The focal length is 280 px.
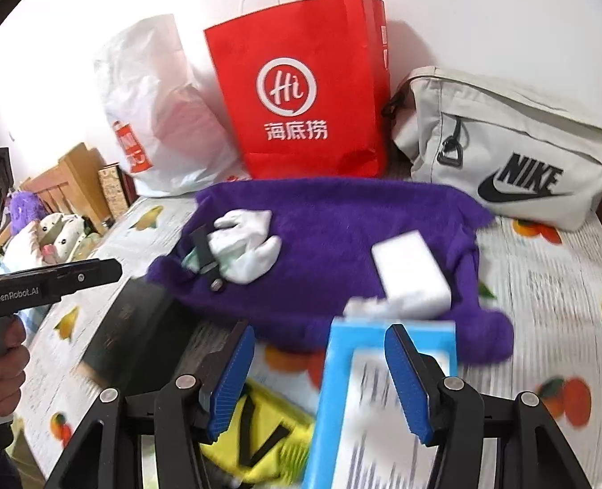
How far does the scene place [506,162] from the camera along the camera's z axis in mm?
247

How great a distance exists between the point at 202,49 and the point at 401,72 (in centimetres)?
37.1

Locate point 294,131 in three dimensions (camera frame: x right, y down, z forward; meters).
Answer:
(-0.011, -0.159, 0.363)

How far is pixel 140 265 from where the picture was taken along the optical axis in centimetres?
36.1

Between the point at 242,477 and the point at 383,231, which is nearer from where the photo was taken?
the point at 242,477

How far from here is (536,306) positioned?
0.666 feet

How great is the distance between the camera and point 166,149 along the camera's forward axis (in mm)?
376

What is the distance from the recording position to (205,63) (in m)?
0.431

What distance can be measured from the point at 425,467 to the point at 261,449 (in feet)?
0.378

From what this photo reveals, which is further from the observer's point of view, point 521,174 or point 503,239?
point 503,239

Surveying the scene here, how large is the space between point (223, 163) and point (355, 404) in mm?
419

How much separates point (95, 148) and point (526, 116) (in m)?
1.139

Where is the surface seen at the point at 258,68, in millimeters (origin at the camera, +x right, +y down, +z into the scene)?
(-60, -235, 311)

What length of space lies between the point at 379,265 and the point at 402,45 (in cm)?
34.5

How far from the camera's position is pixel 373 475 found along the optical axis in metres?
0.107

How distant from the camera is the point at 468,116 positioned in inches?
9.93

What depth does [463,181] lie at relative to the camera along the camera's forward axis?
0.961 feet

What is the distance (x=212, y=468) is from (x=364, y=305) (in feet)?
0.612

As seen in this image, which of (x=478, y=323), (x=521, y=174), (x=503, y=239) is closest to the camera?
(x=478, y=323)

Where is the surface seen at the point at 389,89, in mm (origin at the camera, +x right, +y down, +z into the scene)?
(129, -236, 351)

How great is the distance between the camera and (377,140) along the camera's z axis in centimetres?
33.6

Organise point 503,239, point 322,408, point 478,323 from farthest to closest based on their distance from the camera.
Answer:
point 503,239
point 478,323
point 322,408

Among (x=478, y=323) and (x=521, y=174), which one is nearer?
(x=478, y=323)
